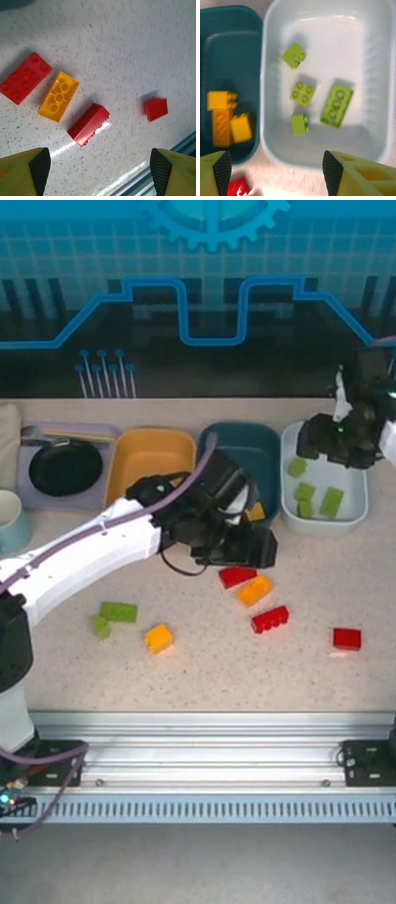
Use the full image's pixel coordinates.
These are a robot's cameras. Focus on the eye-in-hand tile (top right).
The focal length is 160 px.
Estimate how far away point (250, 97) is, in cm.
29.9
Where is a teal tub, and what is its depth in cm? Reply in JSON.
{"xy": [225, 53], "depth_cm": 31.4}
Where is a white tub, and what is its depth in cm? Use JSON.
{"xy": [326, 49], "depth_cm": 26.3}
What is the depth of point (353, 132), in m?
0.251
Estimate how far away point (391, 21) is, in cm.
18.8
